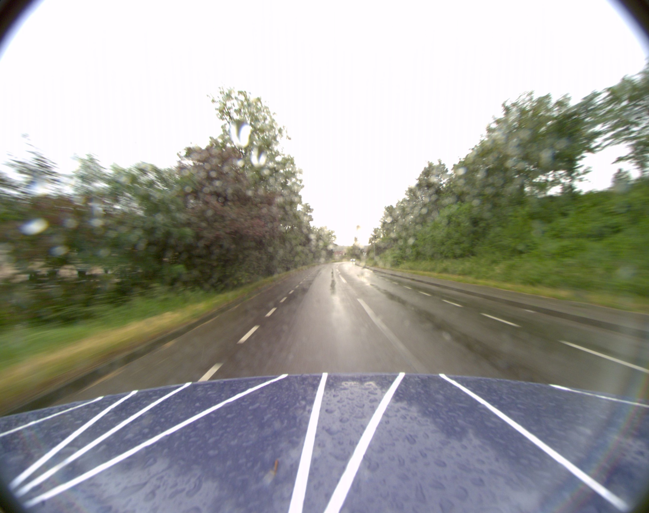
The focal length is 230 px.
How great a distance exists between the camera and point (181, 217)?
7315 millimetres

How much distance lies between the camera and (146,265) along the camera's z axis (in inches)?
270

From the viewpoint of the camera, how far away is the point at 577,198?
45.6 ft

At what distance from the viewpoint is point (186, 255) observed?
8.59 metres

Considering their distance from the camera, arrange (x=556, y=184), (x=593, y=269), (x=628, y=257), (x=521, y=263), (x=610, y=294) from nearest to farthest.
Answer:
(x=610, y=294) < (x=628, y=257) < (x=593, y=269) < (x=521, y=263) < (x=556, y=184)

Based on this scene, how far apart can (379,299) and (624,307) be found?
6.26 meters

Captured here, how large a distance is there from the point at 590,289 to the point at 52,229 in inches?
613

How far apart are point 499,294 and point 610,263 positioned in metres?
3.17

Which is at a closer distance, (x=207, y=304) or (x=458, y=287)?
(x=207, y=304)

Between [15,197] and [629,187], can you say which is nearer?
[15,197]

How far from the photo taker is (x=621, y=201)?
9.57 meters

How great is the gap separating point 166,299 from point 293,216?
14.9 metres

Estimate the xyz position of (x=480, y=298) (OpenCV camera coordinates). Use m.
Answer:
(5.54, 1.40, 8.19)

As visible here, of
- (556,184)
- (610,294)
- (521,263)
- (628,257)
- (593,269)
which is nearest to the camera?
(610,294)

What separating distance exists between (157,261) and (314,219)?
30.1 metres

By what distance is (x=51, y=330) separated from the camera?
229 inches

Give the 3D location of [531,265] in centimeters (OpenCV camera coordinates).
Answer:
(903, 29, 1002)

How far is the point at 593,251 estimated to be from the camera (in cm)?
830

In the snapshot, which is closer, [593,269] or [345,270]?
[593,269]

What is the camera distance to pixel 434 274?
17.0m

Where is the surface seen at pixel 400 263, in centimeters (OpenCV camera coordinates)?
(827, 50, 2535)

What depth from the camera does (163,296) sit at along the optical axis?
724cm

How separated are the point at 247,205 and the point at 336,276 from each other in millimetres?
11102
